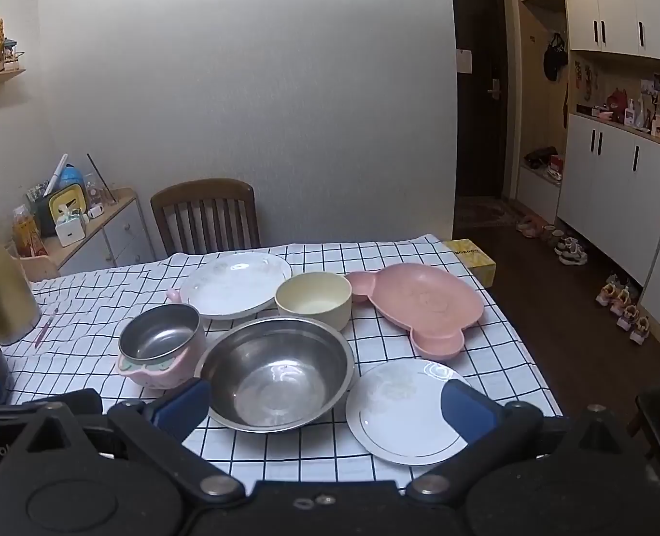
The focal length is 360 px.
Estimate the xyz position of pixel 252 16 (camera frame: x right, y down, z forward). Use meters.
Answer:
(-0.266, -0.896, 1.019)

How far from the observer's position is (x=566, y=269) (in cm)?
198.5

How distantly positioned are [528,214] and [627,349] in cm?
155.4

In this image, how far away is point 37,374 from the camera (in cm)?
46.1

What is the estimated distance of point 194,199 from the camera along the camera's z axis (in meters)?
1.30

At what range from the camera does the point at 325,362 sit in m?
0.45

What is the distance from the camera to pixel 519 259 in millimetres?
2123

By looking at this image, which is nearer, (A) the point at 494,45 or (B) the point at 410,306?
(B) the point at 410,306

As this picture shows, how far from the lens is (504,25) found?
89.88 inches

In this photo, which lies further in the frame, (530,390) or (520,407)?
(530,390)

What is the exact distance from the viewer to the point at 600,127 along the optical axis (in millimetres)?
1628

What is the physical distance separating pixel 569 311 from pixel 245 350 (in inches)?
72.45

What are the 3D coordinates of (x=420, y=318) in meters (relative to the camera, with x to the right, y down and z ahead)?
(0.138, 0.076, 0.534)

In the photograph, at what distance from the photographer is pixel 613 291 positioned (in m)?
1.59

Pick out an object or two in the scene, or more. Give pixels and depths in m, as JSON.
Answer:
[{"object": "table", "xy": [503, 355], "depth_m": 0.450}]

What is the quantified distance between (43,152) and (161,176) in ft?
1.80

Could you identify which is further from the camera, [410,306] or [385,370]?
[410,306]

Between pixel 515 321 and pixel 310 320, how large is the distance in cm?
150.5
